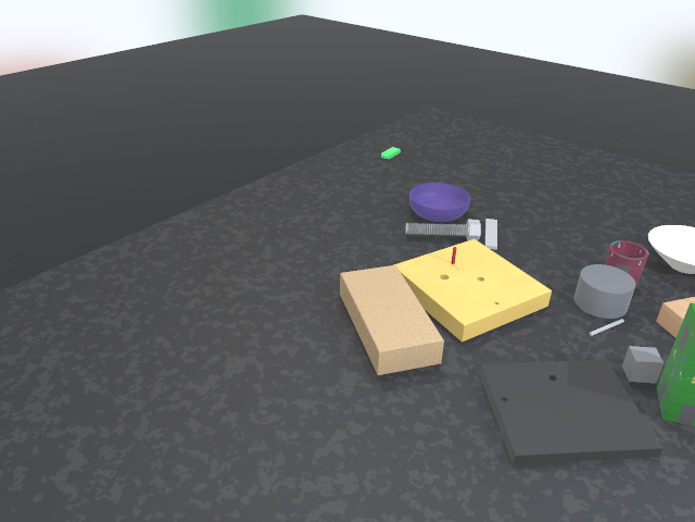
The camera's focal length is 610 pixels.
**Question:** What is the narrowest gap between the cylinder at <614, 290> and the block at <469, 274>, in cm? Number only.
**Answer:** 3.4

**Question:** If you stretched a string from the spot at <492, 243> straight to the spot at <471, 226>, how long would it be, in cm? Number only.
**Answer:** 3.5

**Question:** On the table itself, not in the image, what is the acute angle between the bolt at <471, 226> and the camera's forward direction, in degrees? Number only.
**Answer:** 90

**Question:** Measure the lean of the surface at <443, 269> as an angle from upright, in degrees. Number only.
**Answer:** 89

